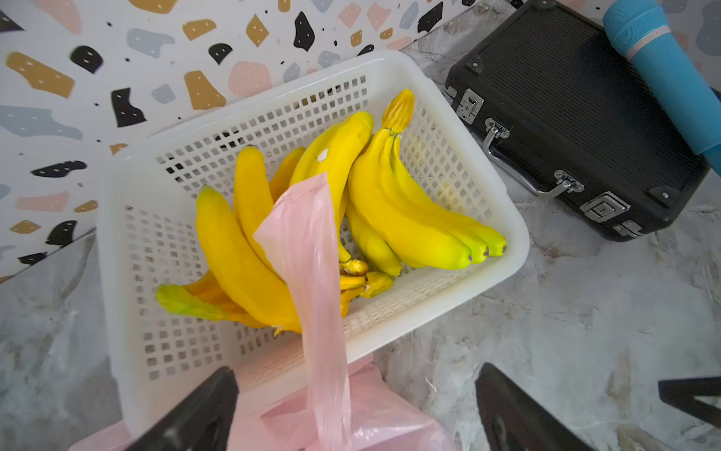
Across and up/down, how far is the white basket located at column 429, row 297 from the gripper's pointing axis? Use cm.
right by 6.1 / down by 5.2
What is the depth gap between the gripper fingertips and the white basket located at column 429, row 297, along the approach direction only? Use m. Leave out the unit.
0.105
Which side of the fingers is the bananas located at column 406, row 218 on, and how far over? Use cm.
right by 4.3
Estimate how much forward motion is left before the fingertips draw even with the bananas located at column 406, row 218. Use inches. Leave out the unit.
5.3
